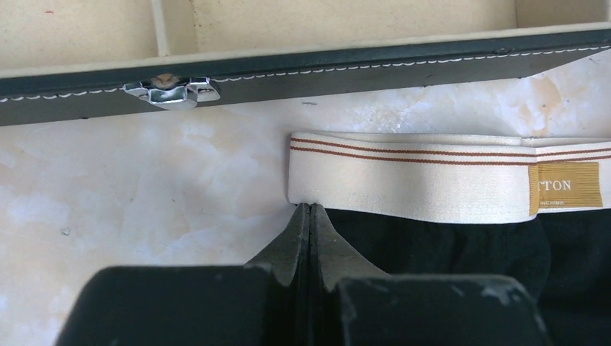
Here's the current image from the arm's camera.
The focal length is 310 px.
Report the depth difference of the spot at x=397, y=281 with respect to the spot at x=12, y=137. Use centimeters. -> approx. -11 centimeters
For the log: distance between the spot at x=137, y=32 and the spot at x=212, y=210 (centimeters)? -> approx. 9 centimeters
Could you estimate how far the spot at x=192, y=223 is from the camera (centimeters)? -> approx. 15 centimeters
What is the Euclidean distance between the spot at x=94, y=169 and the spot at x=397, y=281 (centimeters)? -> approx. 16 centimeters
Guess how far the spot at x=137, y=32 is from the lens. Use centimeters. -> approx. 14 centimeters
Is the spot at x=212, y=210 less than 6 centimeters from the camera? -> no
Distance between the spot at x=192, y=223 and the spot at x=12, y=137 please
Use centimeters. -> approx. 9 centimeters
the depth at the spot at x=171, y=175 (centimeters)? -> approx. 15 centimeters
